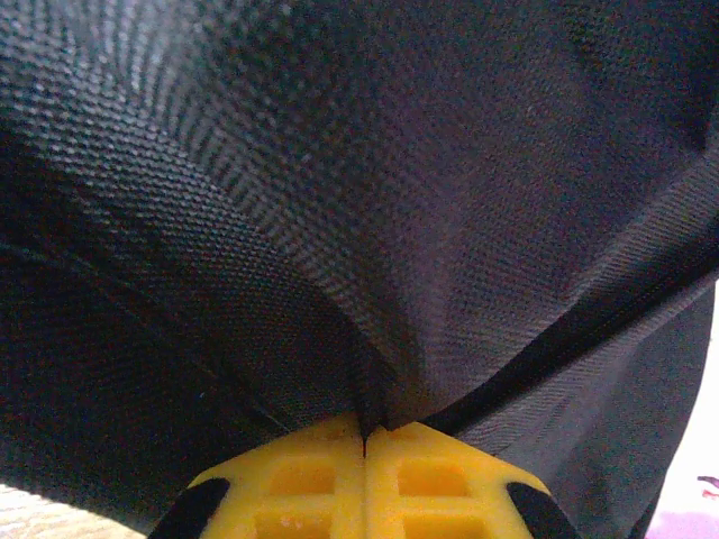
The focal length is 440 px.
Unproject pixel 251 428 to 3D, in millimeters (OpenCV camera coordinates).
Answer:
(-22, 32, 89)

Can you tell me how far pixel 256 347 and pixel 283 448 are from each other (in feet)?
0.066

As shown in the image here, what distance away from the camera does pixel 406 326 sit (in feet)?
0.241

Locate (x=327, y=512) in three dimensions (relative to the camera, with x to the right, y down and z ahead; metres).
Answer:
(-0.004, 0.032, 0.058)

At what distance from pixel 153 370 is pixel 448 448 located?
0.175ft

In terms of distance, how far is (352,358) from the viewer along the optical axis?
8.3cm

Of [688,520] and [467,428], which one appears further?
[688,520]

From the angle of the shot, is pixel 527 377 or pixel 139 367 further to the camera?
pixel 527 377

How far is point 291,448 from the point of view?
0.241ft

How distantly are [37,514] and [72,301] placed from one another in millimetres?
68

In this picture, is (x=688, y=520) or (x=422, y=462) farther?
(x=688, y=520)

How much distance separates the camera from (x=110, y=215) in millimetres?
69

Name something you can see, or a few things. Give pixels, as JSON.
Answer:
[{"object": "student bag", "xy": [360, 225]}]

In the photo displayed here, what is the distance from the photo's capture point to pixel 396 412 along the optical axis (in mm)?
83

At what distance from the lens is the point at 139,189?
6.8 cm

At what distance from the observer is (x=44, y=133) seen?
61 millimetres

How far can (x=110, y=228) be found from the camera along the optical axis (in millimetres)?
70
